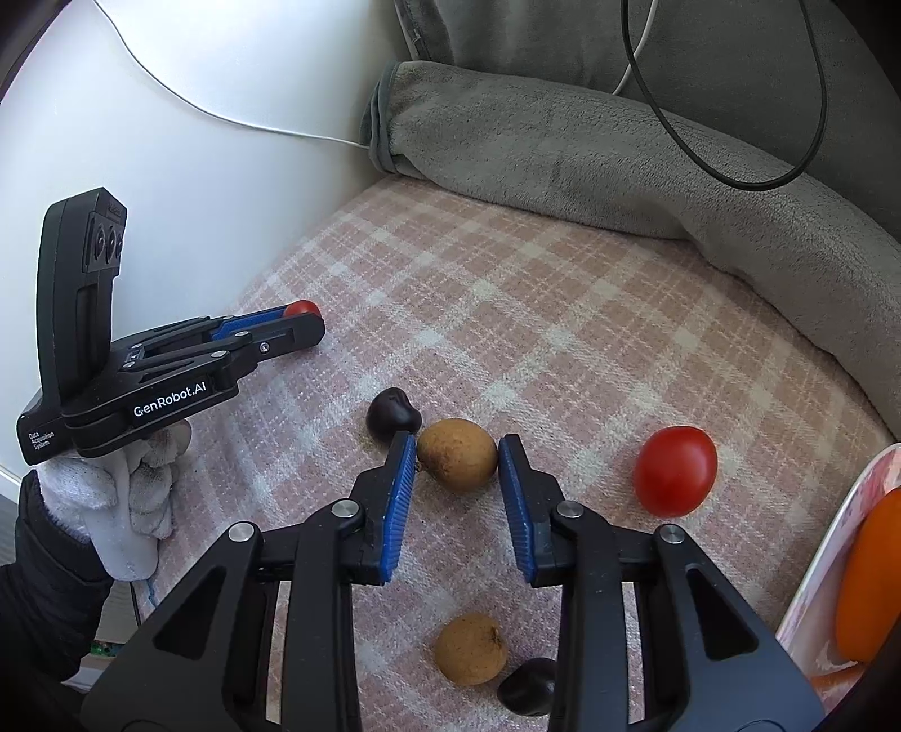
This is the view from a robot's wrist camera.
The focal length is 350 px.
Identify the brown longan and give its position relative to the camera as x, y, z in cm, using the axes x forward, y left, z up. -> (11.6, -0.2, -3.4)
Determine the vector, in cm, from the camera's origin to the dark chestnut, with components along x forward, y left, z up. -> (14.1, 2.5, -2.4)
